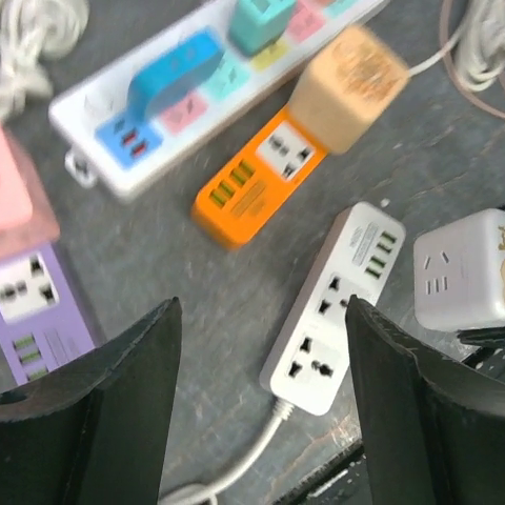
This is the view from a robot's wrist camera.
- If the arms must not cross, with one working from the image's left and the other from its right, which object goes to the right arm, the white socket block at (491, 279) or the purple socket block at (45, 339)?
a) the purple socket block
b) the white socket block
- b)
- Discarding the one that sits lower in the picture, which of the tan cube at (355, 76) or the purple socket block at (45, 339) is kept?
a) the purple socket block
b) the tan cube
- b)
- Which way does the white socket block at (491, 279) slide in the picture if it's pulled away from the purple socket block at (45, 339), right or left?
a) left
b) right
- b)
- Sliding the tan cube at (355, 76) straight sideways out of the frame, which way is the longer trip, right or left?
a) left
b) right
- a)
